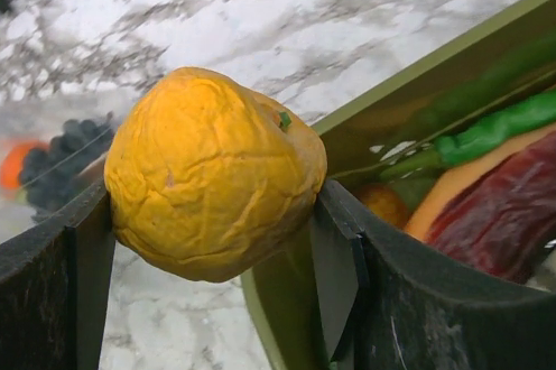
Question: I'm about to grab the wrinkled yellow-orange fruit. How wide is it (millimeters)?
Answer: 53 millimetres

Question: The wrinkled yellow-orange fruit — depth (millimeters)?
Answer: 110 millimetres

